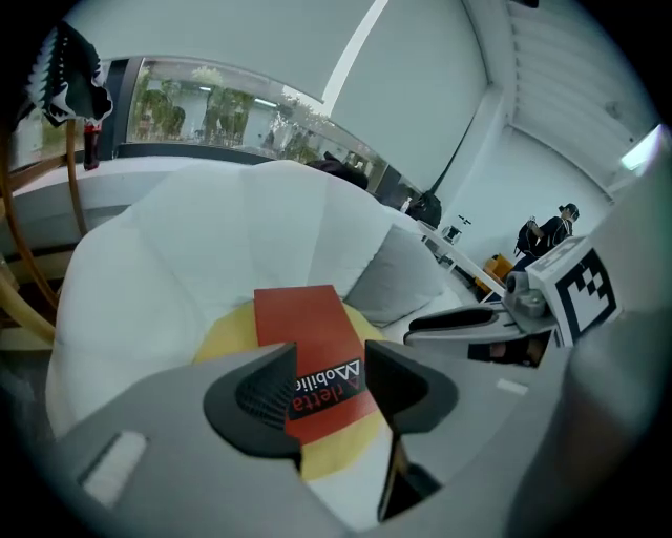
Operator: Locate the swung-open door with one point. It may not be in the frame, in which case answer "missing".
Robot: missing
